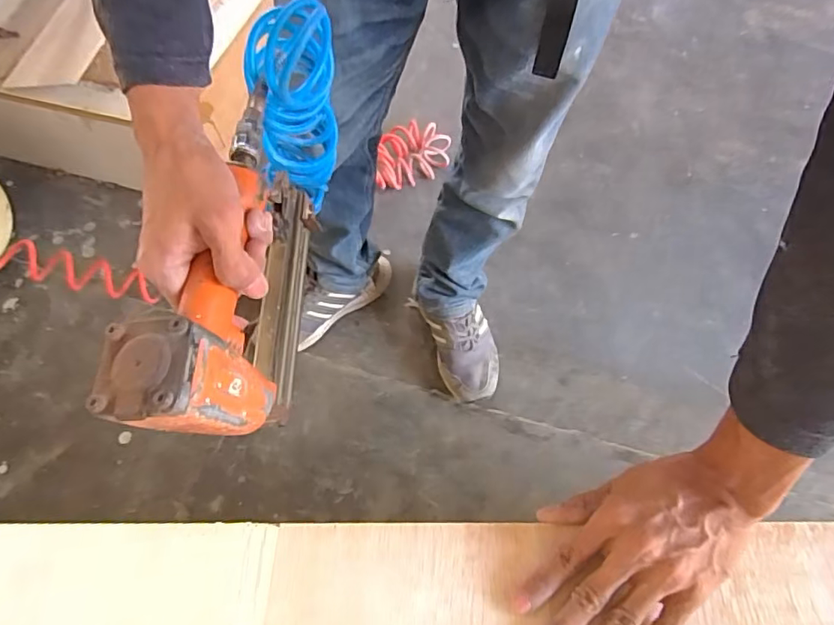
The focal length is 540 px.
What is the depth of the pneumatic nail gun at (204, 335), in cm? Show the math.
Edge pixels: (259, 87), (167, 432)
Physical size ≈ 26.6 cm
Size in the image = √((259 − 167)² + (432 − 87)²) = 357 px
Distance from the camera = focal length × physical size / size in the image = 540 × 26.6 / 357 = 40.2 cm
